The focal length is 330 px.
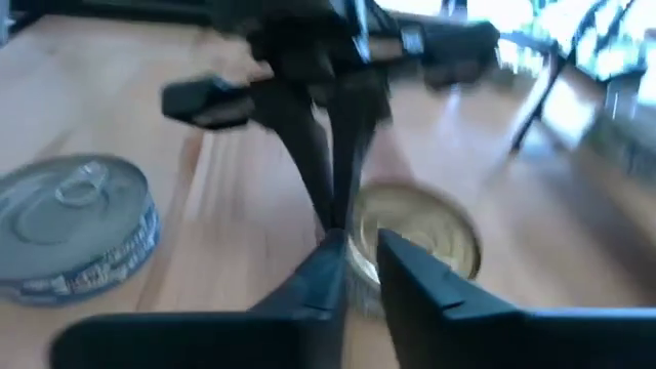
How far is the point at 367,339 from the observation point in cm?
17.9

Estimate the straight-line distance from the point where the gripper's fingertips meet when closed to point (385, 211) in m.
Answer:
0.099

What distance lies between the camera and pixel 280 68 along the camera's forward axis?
17.3 centimetres

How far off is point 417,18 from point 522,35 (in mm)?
173

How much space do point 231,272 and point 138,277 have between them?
5.1cm

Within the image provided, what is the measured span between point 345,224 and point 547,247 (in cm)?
16.4

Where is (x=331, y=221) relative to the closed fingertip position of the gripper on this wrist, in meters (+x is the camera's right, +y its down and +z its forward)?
(-0.012, 0.002, 0.074)

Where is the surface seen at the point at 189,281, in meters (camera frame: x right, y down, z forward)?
(-0.084, 0.055, 0.190)

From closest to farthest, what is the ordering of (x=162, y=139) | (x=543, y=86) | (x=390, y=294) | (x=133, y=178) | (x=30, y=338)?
(x=390, y=294) < (x=30, y=338) < (x=133, y=178) < (x=162, y=139) < (x=543, y=86)

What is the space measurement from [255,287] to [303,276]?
13.3 cm

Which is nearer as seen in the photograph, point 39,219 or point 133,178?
point 39,219

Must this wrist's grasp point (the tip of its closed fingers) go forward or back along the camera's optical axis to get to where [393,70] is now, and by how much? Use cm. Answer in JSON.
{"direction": "forward", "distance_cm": 6.3}

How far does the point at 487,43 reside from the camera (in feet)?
0.492

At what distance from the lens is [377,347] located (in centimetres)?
17.6

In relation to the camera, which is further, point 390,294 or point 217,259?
point 217,259

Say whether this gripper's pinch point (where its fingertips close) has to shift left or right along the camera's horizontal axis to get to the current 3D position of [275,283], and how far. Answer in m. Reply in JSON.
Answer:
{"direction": "left", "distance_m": 0.046}

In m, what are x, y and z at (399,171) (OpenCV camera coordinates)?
(0.055, -0.011, 0.284)

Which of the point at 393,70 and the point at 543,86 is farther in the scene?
the point at 543,86

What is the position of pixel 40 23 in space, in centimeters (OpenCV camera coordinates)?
(-36.0, -19.8, 40.3)

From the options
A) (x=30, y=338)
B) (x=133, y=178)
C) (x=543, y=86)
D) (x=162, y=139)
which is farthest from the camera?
(x=543, y=86)

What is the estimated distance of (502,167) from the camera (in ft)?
1.006

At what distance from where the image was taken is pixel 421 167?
0.957 ft

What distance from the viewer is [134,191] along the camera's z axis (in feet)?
0.630

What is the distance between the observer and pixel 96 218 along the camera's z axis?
17.7cm

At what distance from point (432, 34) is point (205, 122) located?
0.136 m

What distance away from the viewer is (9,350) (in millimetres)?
154

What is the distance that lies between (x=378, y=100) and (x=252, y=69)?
0.263m
